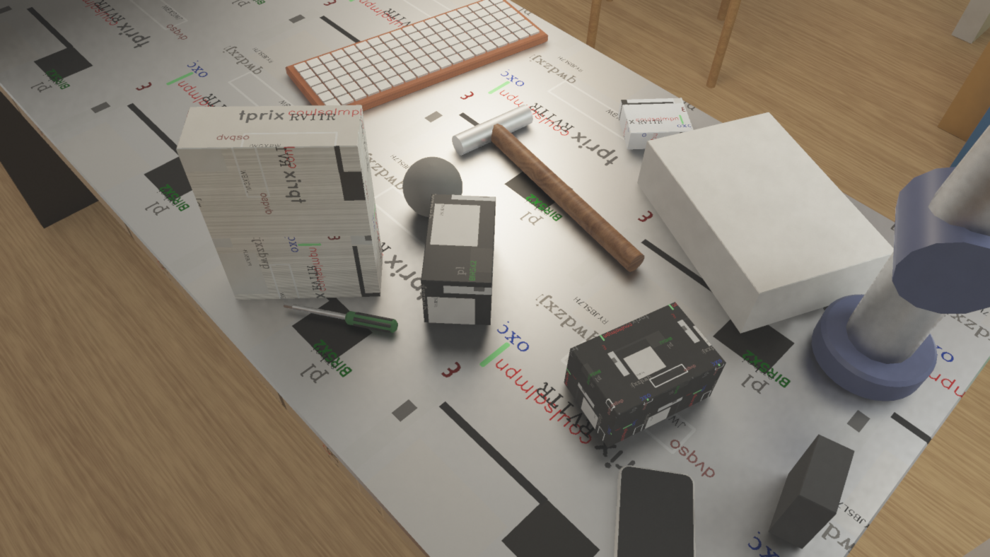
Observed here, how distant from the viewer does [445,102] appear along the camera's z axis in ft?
3.38

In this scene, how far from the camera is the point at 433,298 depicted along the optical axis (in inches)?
30.13

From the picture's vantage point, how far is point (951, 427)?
1.59 meters

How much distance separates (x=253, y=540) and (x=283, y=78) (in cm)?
85.3

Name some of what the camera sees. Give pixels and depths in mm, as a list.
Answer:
- keyboard (416, 55): 1067 mm

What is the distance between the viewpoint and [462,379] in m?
0.76

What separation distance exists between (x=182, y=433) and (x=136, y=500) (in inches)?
5.90

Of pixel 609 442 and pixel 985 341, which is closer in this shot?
pixel 609 442

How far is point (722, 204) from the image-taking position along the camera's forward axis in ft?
2.70

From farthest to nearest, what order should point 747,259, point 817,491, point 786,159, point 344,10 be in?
1. point 344,10
2. point 786,159
3. point 747,259
4. point 817,491

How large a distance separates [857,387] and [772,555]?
198 millimetres

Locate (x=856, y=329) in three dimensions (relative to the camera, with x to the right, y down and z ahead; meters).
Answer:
(0.354, 0.049, 0.741)

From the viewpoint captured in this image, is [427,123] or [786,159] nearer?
[786,159]

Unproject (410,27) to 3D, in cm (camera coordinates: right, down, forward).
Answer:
(-12.4, -36.9, 111.1)

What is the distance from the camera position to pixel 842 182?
6.716 feet

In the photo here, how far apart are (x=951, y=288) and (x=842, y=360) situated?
142 millimetres

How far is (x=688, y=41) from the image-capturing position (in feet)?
8.03

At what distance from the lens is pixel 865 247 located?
78.9cm
